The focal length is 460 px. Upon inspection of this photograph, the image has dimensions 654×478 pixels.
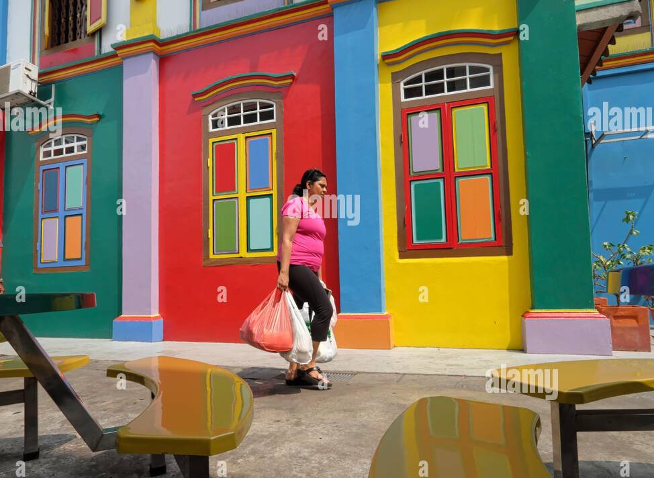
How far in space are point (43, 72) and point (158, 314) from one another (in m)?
4.97

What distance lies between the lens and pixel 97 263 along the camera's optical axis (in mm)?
7492

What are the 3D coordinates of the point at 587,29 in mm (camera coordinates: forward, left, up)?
(5726, -3207, 2578)

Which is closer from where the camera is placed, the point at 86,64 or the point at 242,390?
the point at 242,390

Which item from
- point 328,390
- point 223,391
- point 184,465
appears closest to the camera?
point 184,465

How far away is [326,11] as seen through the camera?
251 inches

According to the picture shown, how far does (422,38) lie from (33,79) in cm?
675

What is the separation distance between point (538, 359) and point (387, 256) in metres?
2.09

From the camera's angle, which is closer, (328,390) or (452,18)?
(328,390)

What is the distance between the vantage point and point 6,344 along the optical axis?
274 inches

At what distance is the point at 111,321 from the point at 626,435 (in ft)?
22.9

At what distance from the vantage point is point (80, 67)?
7.95 metres

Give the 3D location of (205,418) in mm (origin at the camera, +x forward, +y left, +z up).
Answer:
(1134, 298, -441)

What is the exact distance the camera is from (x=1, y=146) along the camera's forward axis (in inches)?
336

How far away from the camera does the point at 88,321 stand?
7.49 metres

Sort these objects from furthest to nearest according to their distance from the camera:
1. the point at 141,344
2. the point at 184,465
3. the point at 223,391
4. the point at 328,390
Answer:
the point at 141,344, the point at 328,390, the point at 223,391, the point at 184,465

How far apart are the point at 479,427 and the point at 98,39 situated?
8981 mm

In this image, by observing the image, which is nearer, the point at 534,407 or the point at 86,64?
the point at 534,407

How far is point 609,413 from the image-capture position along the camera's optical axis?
165 cm

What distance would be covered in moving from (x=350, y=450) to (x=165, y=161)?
610 cm

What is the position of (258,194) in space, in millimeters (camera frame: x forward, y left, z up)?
(6559, 979, 632)

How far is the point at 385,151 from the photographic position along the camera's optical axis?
6.01m

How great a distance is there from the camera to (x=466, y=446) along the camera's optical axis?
107 cm
